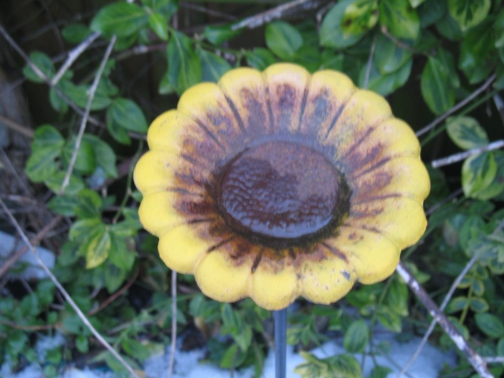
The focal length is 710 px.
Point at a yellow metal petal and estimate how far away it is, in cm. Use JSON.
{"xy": [391, 219], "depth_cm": 39.0}
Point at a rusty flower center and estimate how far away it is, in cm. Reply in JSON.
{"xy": [280, 191], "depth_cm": 42.1}
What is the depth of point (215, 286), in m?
0.37
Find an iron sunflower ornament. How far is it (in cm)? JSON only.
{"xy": [281, 185], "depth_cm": 42.3}
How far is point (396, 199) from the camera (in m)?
0.40
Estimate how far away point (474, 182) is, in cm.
54.2
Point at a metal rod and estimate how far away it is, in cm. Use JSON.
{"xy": [280, 342], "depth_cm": 44.8}
